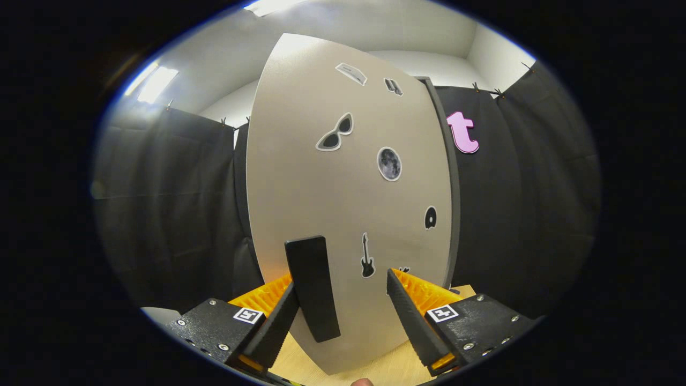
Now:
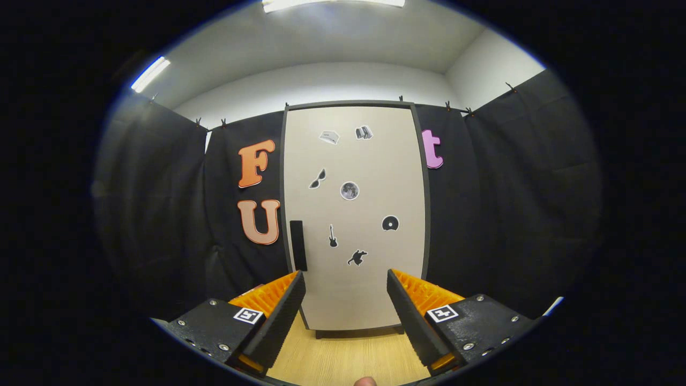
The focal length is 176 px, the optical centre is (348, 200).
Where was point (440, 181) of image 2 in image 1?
[474, 167]
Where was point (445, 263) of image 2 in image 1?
[484, 263]
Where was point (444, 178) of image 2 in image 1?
[479, 163]
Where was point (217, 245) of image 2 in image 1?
[244, 239]
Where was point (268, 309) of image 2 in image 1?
on the gripper
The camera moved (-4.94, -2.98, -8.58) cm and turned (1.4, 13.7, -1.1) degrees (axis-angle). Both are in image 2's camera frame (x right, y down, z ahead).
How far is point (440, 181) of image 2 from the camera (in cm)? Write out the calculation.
In image 1: (474, 167)
Lens distortion: too large to triangulate
Depth by eye ≈ 88.5 cm
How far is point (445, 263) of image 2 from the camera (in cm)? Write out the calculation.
In image 1: (484, 263)
Lens distortion: too large to triangulate
Depth by eye ≈ 87.9 cm
